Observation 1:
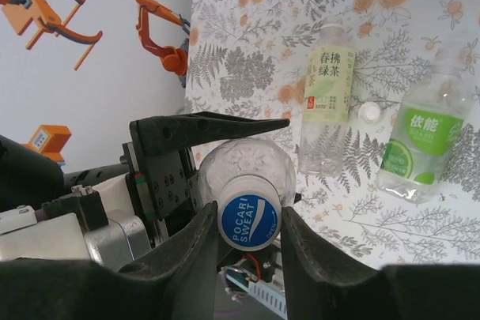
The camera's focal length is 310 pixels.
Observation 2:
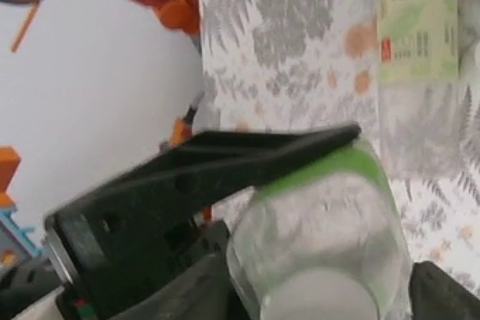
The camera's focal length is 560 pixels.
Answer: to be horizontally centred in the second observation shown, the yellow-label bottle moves left.
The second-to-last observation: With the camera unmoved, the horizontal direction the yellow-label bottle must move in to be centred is left.
